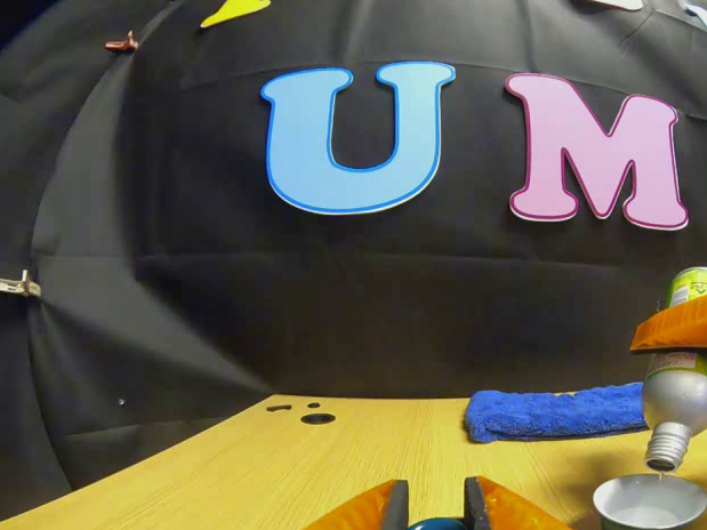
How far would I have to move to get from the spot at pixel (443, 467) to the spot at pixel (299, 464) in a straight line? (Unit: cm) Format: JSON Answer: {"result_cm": 16.0}
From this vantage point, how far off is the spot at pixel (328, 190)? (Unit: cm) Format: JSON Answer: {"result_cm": 58.0}
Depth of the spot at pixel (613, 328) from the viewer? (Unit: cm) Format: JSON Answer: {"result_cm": 52.4}
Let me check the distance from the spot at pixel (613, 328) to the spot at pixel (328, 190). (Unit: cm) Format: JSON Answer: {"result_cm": 57.0}
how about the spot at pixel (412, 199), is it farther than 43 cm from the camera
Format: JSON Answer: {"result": true}
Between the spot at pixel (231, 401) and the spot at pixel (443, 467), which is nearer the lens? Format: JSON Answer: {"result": "spot at pixel (443, 467)"}
